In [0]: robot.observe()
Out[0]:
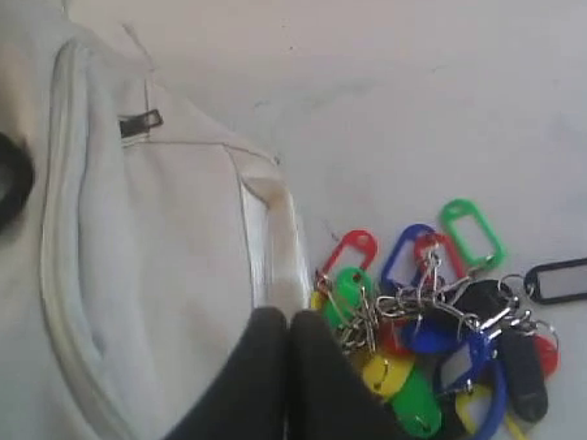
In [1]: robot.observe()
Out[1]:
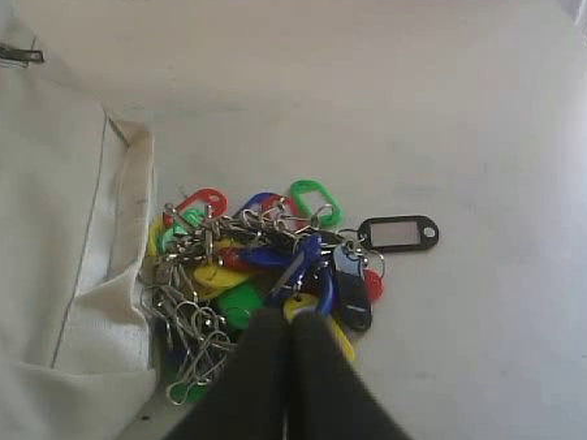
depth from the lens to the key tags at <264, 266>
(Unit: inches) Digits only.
13.6

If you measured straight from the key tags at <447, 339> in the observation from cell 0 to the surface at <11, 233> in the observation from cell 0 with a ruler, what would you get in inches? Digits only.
8.8

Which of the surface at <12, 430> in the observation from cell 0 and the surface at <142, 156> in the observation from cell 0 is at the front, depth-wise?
surface at <12, 430> in the observation from cell 0

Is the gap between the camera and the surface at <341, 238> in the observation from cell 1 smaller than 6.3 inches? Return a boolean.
false

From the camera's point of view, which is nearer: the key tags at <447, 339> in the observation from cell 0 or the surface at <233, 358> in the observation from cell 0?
surface at <233, 358> in the observation from cell 0

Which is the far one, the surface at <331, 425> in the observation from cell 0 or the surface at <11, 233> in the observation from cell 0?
surface at <11, 233> in the observation from cell 0

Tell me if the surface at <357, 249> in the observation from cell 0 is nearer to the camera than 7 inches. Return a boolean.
false

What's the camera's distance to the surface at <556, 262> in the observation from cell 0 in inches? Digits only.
14.3

